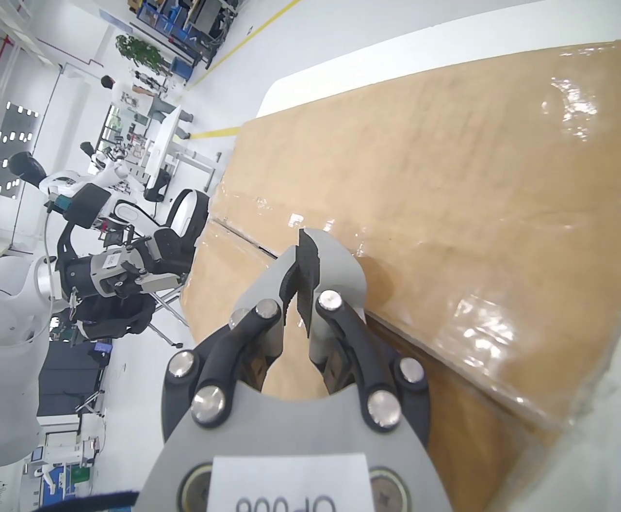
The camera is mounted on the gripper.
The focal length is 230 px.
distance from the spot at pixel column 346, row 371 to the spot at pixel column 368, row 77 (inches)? I'd say 17.1 in.
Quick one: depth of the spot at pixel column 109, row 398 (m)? Its depth is about 3.860 m.
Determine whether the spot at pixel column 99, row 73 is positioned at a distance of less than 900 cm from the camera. Yes
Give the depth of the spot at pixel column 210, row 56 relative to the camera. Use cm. 425.5 cm from the camera.
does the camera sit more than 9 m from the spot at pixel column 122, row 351 No
